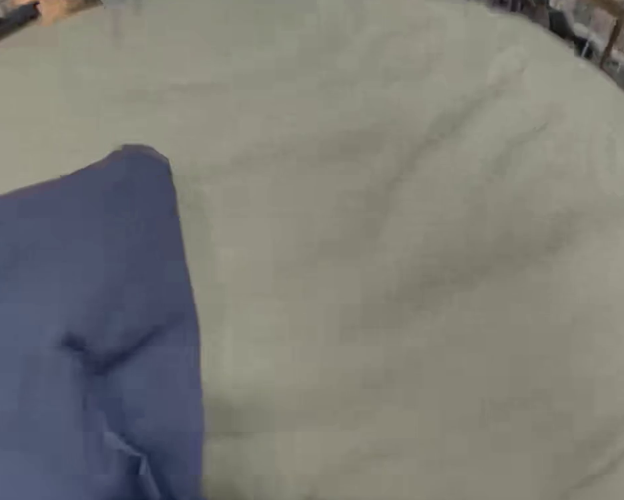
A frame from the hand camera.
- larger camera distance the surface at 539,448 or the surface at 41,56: The surface at 41,56
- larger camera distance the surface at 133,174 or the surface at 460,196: The surface at 460,196
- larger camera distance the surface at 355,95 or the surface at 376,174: The surface at 355,95
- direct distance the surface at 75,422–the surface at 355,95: 244mm
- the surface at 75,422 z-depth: 92mm
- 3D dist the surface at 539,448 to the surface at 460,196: 126mm
